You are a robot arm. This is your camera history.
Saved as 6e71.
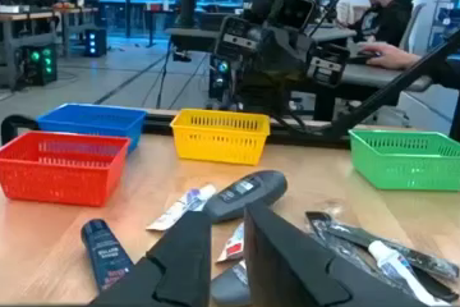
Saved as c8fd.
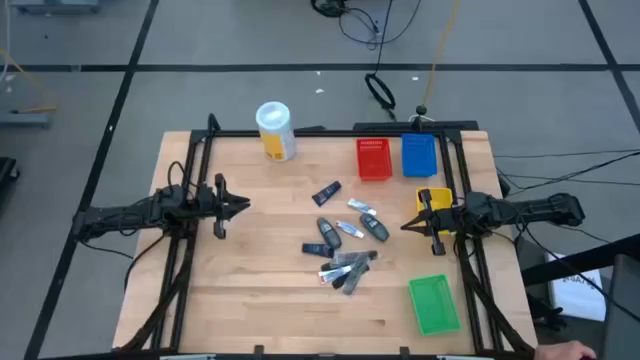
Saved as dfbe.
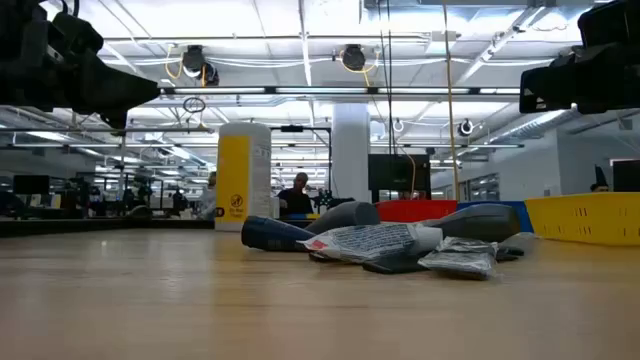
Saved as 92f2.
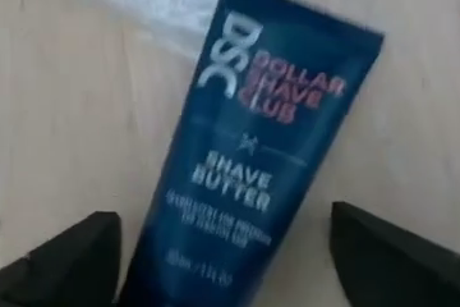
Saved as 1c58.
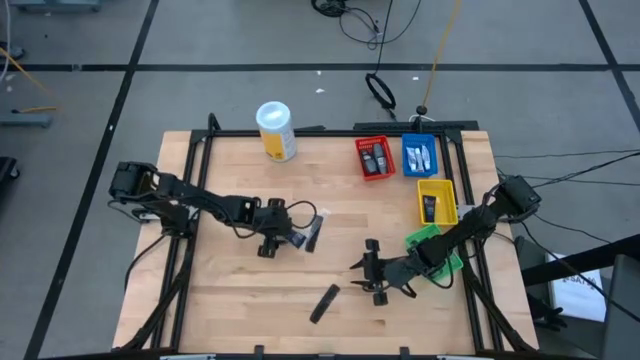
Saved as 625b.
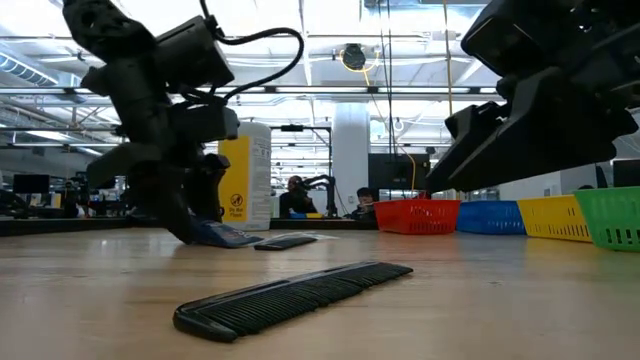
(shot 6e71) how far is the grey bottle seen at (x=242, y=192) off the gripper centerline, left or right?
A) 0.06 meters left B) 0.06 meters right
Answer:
B)
